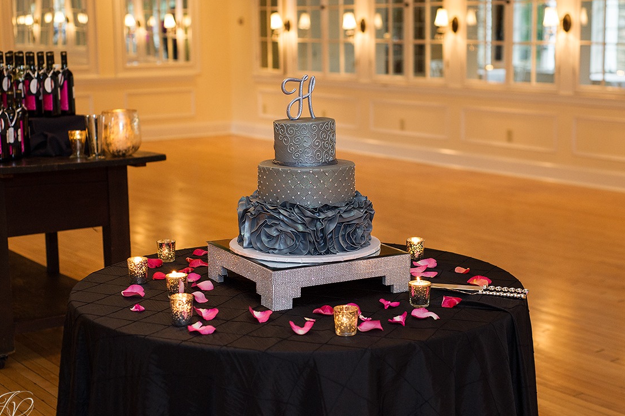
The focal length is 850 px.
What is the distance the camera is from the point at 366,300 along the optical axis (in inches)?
80.9

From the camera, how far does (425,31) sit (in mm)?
8899

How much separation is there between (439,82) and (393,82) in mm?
674

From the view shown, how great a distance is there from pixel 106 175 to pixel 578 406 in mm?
2120

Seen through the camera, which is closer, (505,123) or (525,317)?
(525,317)

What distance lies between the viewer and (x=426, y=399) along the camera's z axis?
1.76 metres

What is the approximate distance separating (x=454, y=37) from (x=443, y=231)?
3412 millimetres

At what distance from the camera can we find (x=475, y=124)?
8553 mm

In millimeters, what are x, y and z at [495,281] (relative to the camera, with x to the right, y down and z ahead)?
(474, 192, 2199)

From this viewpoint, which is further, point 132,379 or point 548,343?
point 548,343

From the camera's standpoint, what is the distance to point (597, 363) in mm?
3407

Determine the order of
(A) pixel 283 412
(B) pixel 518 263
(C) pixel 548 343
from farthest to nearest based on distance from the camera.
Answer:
(B) pixel 518 263, (C) pixel 548 343, (A) pixel 283 412

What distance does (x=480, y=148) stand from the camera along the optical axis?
8537 millimetres

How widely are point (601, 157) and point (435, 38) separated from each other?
7.47 ft

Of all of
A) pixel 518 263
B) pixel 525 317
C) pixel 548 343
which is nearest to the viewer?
pixel 525 317

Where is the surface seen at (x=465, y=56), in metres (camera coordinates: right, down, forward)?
(1.54, -1.52, 8.52)

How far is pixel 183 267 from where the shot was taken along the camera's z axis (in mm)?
2395

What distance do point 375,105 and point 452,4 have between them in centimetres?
157

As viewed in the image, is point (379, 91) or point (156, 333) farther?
point (379, 91)

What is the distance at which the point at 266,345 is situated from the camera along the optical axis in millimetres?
1729

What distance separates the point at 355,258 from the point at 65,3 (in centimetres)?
934

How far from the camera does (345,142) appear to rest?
1010 cm

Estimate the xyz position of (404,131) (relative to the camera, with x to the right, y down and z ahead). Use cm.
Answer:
(101, -84, 932)
